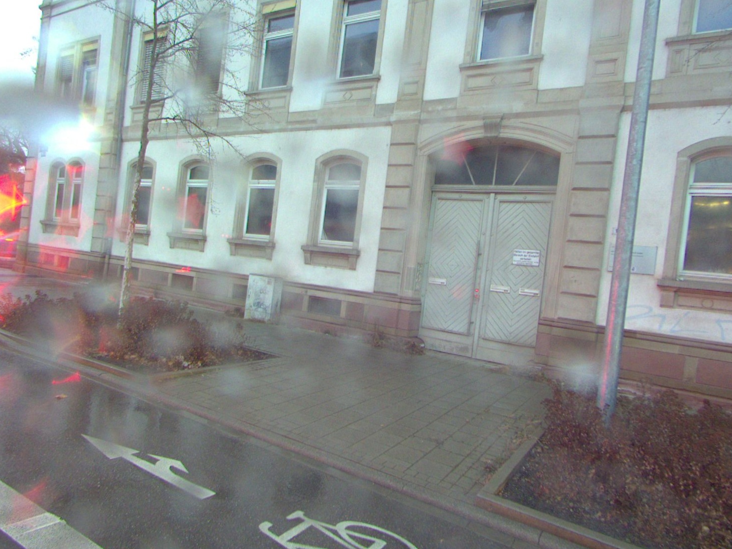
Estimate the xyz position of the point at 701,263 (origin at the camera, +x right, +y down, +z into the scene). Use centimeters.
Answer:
(516, -16, 768)

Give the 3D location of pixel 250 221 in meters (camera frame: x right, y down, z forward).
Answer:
(-2.95, -1.29, 12.47)

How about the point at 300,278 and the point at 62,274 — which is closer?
the point at 300,278

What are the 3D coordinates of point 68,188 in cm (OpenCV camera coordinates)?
(-1003, -280, 1634)

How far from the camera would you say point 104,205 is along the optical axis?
1496 centimetres

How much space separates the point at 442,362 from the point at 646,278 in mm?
3481

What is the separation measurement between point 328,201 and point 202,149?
452 centimetres

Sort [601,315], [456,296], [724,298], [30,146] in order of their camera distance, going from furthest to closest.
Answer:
[30,146], [456,296], [601,315], [724,298]

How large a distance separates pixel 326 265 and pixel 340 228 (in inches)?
33.7

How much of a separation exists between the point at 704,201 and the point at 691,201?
17 cm

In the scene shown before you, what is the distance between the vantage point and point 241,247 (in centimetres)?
1232

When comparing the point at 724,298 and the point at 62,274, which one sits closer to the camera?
the point at 724,298

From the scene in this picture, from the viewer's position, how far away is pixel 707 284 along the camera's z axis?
7.35 m

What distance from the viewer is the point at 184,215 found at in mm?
13760

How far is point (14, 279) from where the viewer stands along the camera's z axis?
48.5 feet

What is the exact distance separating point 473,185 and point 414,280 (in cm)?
216

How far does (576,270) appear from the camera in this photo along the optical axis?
8343 millimetres

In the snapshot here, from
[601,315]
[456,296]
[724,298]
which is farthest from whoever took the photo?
[456,296]

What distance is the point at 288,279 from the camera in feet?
37.7

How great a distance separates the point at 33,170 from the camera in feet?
57.1

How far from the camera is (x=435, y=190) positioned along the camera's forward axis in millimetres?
10222

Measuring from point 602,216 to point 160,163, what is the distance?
11.7 m

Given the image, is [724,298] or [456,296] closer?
[724,298]
